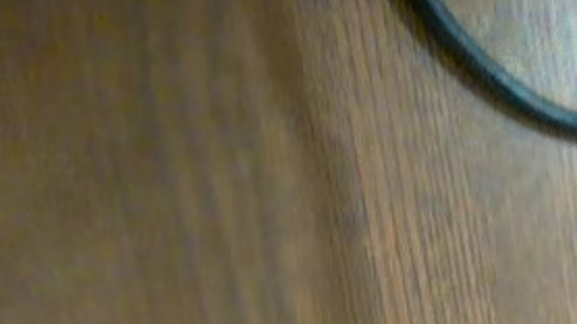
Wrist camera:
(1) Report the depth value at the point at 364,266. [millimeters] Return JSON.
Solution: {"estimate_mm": 163}
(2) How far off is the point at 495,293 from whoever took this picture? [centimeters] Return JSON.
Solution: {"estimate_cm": 16.3}
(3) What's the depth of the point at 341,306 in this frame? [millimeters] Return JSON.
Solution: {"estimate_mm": 163}
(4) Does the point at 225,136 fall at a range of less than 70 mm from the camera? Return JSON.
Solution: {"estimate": false}
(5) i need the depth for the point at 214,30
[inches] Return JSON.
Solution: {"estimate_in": 6.4}
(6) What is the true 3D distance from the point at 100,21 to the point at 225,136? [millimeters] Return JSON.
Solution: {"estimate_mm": 39}
